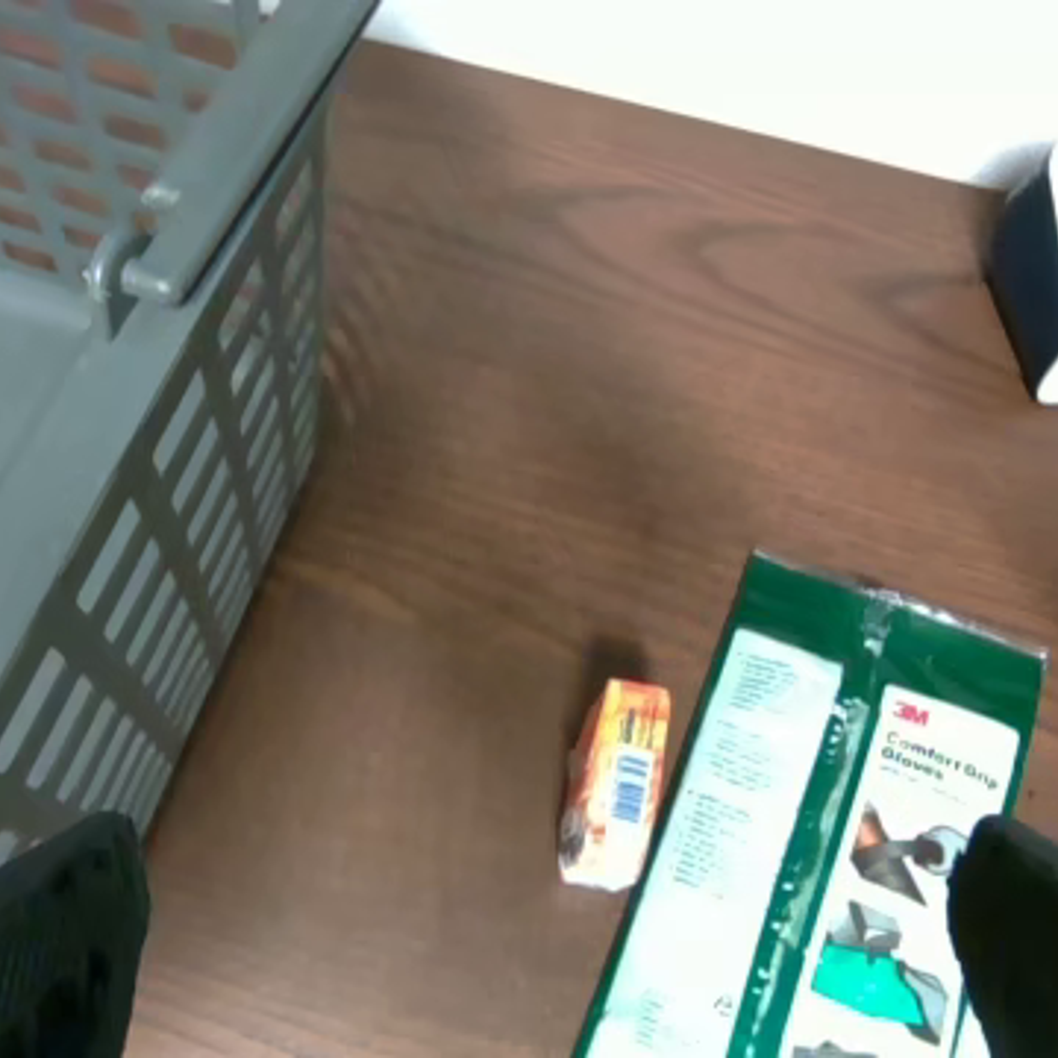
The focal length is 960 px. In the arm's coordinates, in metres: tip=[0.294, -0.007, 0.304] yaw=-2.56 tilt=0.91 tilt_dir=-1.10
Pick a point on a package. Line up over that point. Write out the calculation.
Package: at (615, 765)
Going straight down, the gripper lands at: (424, 950)
Offset right in the picture ≈ 0.067 m
Offset up in the picture ≈ 0.064 m
Picture right, in the arm's axes = (cos(yaw), sin(yaw)) = (cos(-2.56), sin(-2.56)) = (-0.836, -0.549)
Picture up, in the arm's axes = (-sin(yaw), cos(yaw)) = (0.549, -0.836)
Move = offset right · picture right + offset up · picture up = 0.067 · (-0.836, -0.549) + 0.064 · (0.549, -0.836) = (-0.021, -0.090) m
Target = tip + move = (0.294, -0.007) + (-0.021, -0.090) = (0.273, -0.097) m
Distance to move = √((-0.021)² + (-0.090)²) = 0.092 m
Lined up to begin with (within 0.02 m)? 0.092 ≥ 0.02, so no
